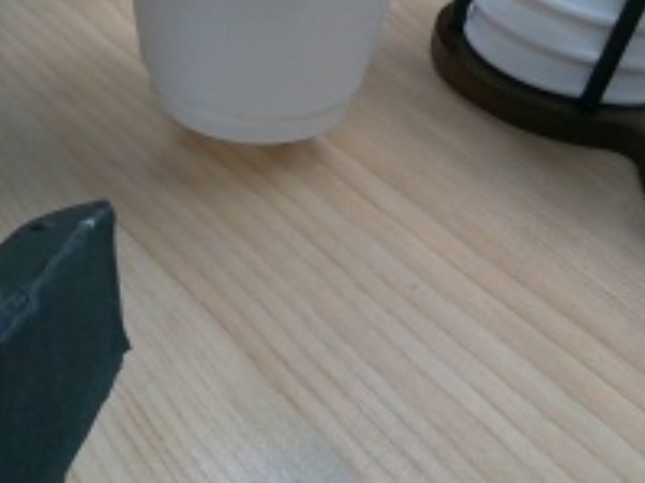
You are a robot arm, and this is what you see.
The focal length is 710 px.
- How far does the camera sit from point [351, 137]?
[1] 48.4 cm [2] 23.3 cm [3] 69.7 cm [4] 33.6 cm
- 2
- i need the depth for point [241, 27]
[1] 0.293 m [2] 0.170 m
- 2
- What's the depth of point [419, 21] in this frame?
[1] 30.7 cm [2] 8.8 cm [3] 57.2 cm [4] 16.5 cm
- 1
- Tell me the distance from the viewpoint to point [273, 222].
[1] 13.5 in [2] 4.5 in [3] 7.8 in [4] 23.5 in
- 3
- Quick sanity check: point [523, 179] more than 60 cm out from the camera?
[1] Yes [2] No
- 2
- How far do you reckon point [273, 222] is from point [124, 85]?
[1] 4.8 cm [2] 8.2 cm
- 2
